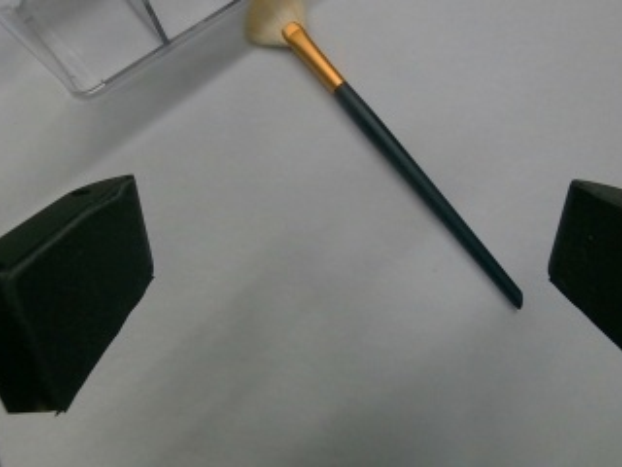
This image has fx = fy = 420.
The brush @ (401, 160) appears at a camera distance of 16.5 cm.
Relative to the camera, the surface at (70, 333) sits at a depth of 6.7 cm.
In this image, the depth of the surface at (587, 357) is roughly 15.0 cm.
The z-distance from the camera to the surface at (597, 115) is 17.2 cm.
